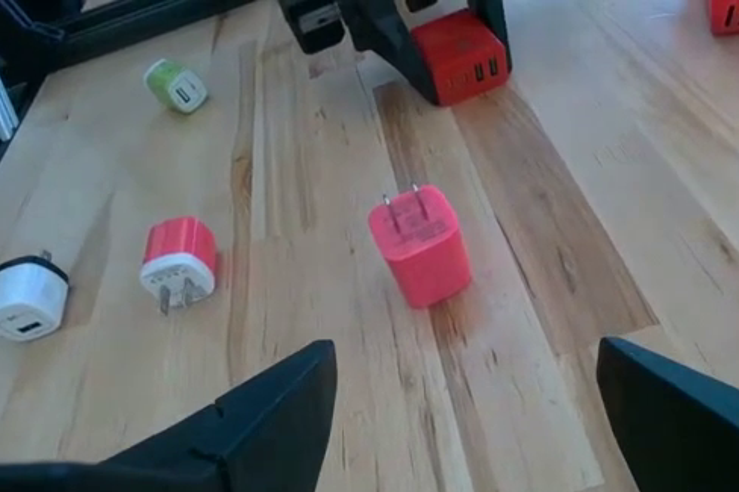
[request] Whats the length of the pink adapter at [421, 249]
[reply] around 49 mm
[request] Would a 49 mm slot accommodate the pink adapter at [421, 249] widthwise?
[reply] yes
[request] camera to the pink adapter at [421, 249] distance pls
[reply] around 193 mm
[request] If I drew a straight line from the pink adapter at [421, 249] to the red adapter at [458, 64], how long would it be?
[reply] around 155 mm
